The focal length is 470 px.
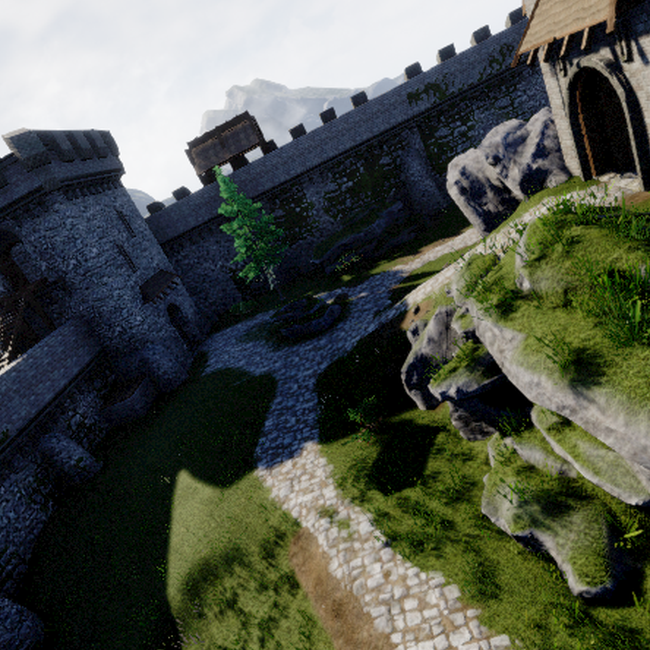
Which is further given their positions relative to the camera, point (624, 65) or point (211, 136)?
point (211, 136)

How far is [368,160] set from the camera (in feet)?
131

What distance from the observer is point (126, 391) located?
2898 cm

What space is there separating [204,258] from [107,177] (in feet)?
37.8

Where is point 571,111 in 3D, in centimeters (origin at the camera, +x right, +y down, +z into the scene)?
(831, -721, 1648)

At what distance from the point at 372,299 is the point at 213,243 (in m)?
20.1

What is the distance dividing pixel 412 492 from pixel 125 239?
27.6 m

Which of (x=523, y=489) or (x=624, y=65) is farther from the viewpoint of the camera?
(x=624, y=65)

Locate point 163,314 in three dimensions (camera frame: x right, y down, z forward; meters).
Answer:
(-11.78, -0.78, 33.32)

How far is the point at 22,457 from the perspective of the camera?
70.6ft

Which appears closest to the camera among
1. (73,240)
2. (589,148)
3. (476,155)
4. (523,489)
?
(523,489)

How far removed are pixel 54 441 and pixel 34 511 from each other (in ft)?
11.2

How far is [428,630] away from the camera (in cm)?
970

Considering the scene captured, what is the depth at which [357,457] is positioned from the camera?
15.3 m

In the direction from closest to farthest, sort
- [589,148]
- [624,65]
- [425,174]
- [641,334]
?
[641,334], [624,65], [589,148], [425,174]

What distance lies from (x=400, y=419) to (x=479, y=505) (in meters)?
4.85

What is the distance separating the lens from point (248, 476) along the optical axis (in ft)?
57.5

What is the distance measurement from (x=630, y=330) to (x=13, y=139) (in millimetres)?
29384

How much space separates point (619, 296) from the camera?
313 inches

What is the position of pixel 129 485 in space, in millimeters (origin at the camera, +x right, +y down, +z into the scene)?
(-9241, 7547, 21453)

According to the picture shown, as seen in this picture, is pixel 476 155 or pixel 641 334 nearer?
pixel 641 334

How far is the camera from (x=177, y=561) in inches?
632

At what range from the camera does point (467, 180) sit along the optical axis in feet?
70.9
